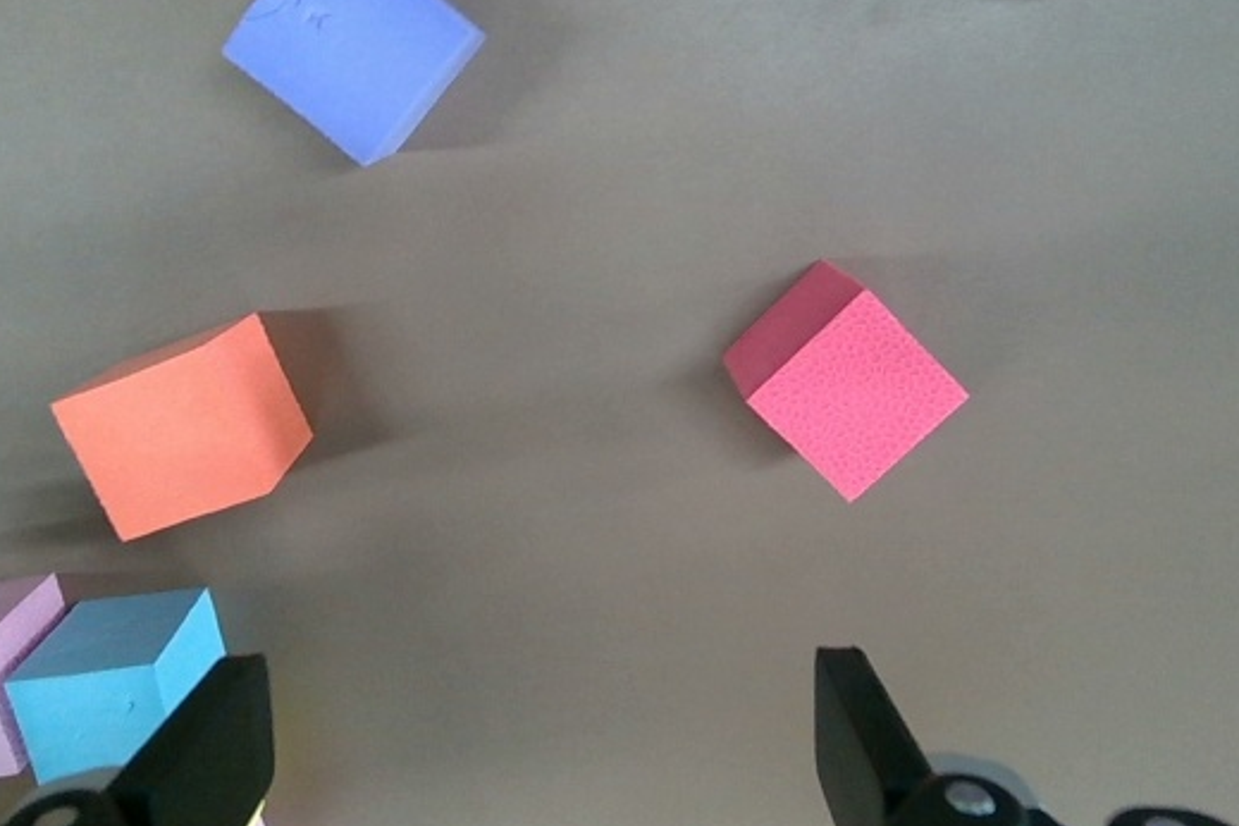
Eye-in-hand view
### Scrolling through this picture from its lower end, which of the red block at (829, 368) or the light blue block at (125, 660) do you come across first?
the light blue block

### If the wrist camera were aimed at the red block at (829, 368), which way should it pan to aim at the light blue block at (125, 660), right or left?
left

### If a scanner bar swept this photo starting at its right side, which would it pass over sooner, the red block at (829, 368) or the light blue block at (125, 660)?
the red block

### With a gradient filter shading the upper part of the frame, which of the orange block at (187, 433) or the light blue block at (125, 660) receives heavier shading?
the orange block

